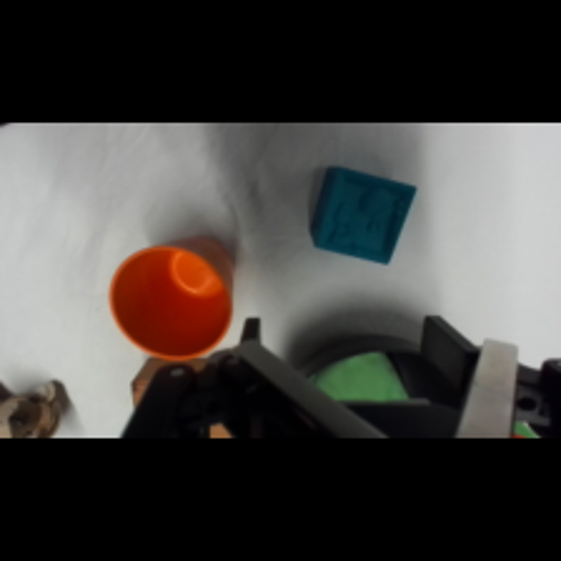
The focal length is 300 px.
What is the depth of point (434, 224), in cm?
25.4
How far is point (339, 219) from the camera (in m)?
0.202
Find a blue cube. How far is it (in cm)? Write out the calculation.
Pixel: (356, 214)
Edges: (352, 253), (372, 175)
Apparent size = √((372 − 352)² + (253 − 175)²) = 81 px
True size ≈ 5.2 cm
Depth = focal length × true size ÷ apparent size = 300 × 5.2 ÷ 81 = 19.3 cm
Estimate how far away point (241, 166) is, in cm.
24.0
